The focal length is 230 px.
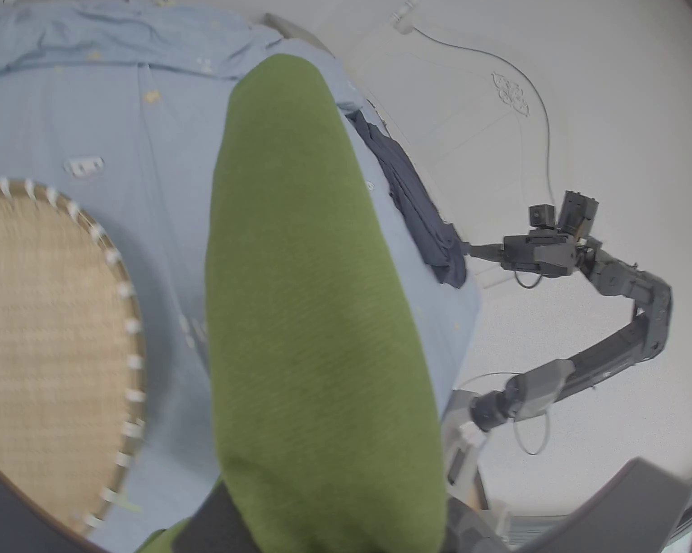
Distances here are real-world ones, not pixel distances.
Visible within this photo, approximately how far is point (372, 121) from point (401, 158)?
19.9 centimetres

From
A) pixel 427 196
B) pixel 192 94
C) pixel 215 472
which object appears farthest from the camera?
pixel 427 196

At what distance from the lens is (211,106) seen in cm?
33.2

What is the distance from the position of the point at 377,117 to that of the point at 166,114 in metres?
0.95

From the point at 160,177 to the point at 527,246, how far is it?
0.50 metres

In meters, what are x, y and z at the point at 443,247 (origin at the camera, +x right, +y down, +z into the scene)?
(0.352, -0.105, 0.825)

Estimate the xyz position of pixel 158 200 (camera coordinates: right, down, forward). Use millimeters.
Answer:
(-223, -96, 221)

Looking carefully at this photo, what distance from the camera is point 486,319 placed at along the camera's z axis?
3.421 feet

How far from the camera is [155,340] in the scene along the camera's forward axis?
175 mm

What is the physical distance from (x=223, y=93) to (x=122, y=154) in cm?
28.5

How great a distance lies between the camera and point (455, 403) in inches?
20.13

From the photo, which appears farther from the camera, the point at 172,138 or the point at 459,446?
the point at 459,446

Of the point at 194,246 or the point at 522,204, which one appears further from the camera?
the point at 522,204

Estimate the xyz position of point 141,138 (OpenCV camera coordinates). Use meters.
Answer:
(-0.275, -0.197, 0.220)

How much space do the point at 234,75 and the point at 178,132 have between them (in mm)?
276

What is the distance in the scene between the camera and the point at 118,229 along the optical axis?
0.583ft

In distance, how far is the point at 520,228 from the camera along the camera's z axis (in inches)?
34.19

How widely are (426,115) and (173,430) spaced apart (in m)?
1.31

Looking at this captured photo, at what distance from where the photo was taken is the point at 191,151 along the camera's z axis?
0.904 feet

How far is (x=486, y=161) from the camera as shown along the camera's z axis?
87.2cm

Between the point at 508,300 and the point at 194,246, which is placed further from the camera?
the point at 508,300

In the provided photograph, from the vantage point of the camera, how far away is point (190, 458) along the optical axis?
154 mm

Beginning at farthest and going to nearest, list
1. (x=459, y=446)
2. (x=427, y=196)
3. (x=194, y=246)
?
(x=427, y=196) > (x=459, y=446) > (x=194, y=246)
